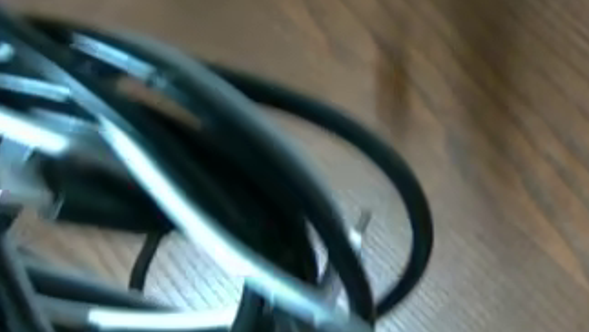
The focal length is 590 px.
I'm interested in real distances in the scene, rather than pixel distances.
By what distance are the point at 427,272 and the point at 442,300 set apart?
0.01 m

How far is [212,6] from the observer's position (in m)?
0.35

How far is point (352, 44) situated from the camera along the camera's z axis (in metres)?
0.32

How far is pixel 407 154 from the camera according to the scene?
298 mm

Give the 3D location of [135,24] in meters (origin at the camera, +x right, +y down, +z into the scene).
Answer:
(-0.090, -0.082, 0.366)

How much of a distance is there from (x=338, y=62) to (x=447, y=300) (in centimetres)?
13.6

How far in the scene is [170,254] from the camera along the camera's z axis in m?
0.34

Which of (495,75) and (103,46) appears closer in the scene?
(103,46)

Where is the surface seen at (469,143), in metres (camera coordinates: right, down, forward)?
(0.088, -0.011, 0.288)

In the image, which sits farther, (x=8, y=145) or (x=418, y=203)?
(x=418, y=203)

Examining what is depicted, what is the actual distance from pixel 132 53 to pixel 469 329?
0.771ft

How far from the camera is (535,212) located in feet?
0.89

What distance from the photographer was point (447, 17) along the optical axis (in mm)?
299

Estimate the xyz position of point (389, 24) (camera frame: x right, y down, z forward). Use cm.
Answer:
(5.1, -7.4, 31.0)

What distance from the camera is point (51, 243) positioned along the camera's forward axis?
0.37 metres

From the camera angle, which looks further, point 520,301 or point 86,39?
point 520,301

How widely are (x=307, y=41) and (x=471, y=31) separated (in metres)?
0.09

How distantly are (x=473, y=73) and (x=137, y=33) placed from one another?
19.6cm

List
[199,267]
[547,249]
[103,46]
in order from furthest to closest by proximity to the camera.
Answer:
[199,267]
[547,249]
[103,46]

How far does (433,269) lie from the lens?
288 mm

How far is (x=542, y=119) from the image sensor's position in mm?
276

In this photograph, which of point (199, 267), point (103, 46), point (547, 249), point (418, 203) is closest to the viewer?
point (103, 46)

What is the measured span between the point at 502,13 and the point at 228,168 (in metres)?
0.24
